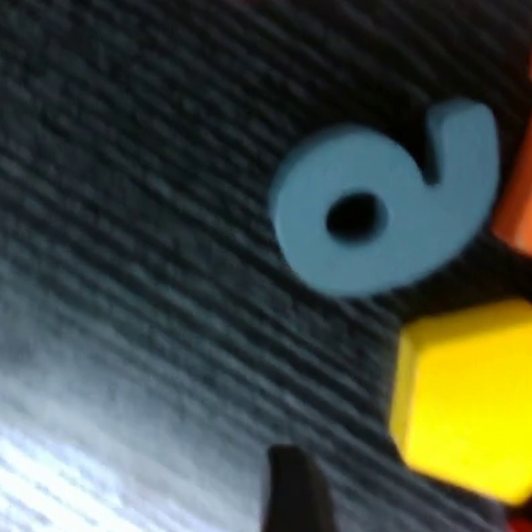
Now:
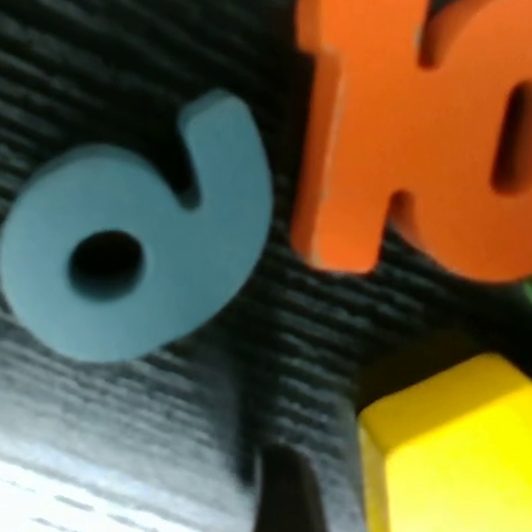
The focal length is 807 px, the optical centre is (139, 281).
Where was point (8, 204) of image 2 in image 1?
[278, 161]
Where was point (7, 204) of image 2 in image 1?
[277, 161]
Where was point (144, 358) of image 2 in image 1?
[354, 301]
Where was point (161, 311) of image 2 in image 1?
[389, 260]
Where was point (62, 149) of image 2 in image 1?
[329, 125]
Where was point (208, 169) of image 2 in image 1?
[452, 157]
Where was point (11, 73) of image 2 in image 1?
[307, 61]
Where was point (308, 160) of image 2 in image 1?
[523, 164]
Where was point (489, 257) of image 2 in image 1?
out of view
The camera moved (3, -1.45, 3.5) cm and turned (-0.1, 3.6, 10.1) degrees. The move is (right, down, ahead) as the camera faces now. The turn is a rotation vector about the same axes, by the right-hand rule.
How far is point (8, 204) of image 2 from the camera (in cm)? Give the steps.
Match in image 1: (278, 161)
Lens distortion: small
Without the rotation = (278, 161) rotated by (0.1, -3.6, -10.1) degrees = (204, 143)
Disparity in x = 204 - 8 = 196 px
Pixels from centre = 204 - 139 = 65 px
Depth = (focal length * move right - pixels from centre * move ahead) / disparity = (807 * 3 - 65 * 3.5) / 196 = (2421 - 227.5) / 196 = 2193.5 / 196 = 11.2 cm
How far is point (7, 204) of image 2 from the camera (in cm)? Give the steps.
Match in image 1: (277, 161)
Lens distortion: small
Without the rotation = (277, 161) rotated by (0.1, -3.6, -10.1) degrees = (203, 143)
Disparity in x = 203 - 7 = 196 px
Pixels from centre = 203 - 139 = 64 px
Depth = (focal length * move right - pixels from centre * move ahead) / disparity = (807 * 3 - 64 * 3.5) / 196 = (2421 - 224) / 196 = 2197 / 196 = 11.2 cm
